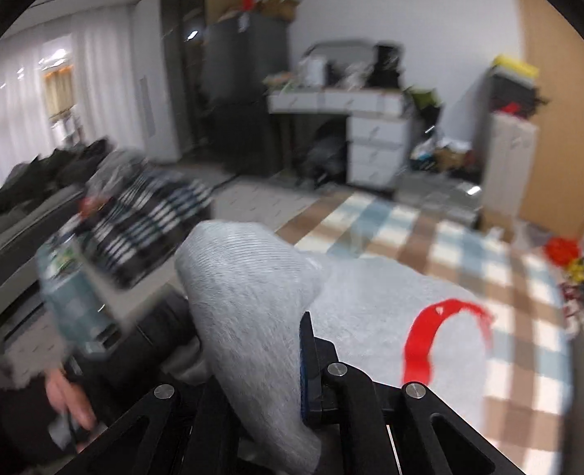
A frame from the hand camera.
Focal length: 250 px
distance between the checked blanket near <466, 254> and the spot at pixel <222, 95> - 1839 millimeters
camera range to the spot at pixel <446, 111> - 1265 millimeters
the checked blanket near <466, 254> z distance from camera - 409 millimeters
